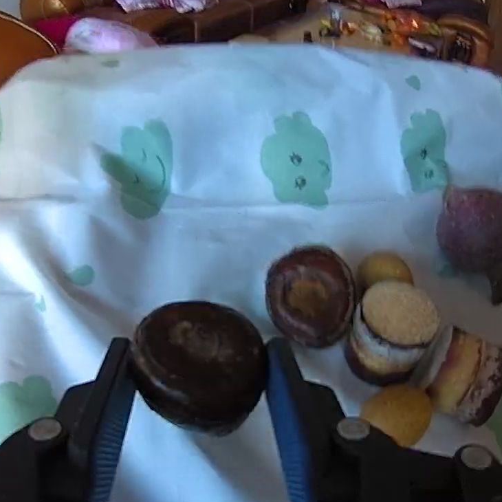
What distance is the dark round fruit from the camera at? 10.3 cm.
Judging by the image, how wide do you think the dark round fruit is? 3.6 cm.
